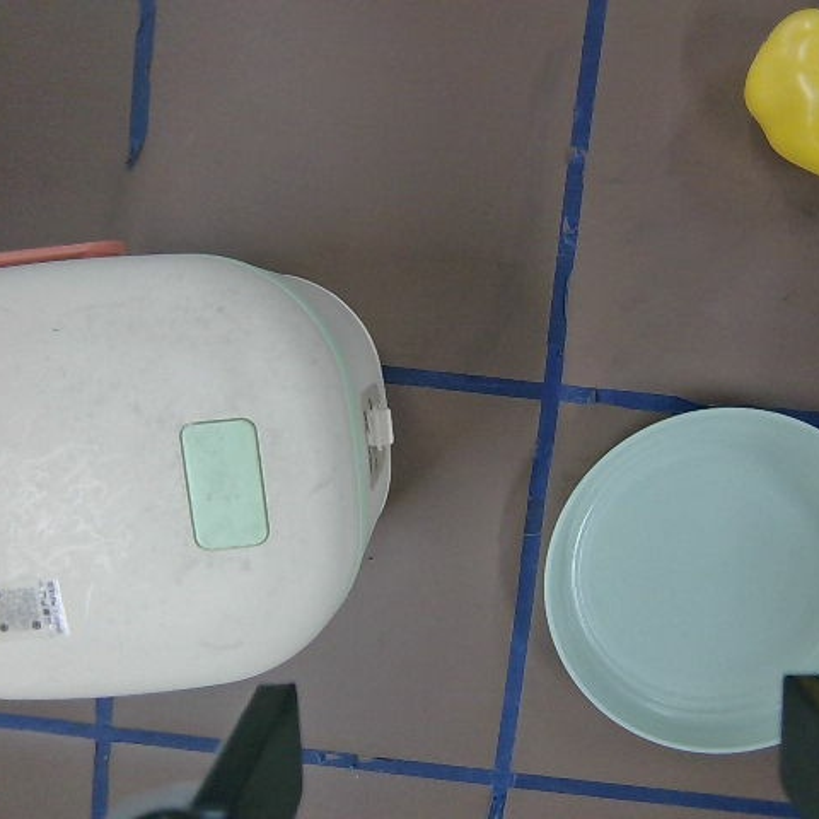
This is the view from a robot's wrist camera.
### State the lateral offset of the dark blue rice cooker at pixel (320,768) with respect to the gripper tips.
Not found.

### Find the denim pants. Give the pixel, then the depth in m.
Not in view.

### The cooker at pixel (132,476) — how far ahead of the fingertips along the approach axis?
0.113 m.

